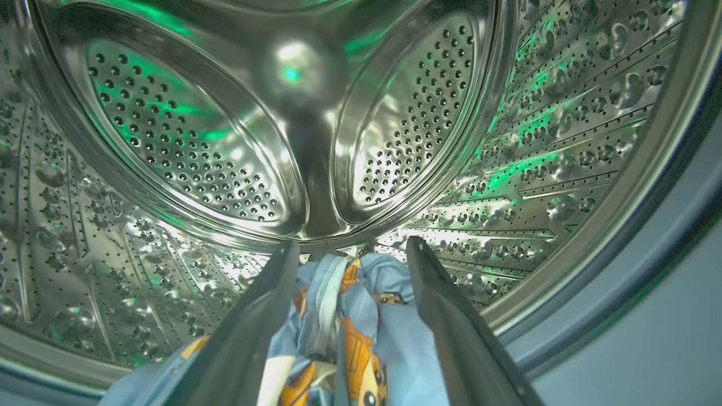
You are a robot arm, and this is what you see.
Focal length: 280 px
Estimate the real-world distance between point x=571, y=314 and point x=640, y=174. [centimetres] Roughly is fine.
roughly 7 cm
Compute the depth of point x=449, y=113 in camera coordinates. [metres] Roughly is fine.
roughly 0.33 m
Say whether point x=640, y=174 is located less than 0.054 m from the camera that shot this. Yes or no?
no
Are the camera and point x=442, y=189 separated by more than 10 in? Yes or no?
yes
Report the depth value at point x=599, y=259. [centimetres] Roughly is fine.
roughly 13 cm
